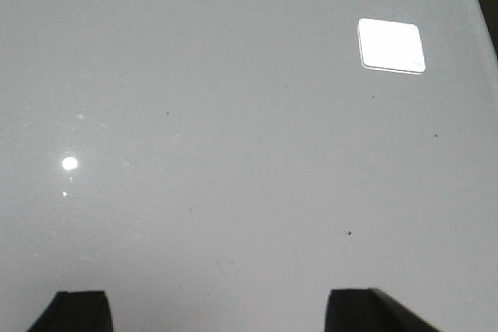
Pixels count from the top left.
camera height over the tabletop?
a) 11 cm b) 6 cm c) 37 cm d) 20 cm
c

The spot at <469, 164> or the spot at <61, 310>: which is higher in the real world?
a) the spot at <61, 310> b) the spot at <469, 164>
a

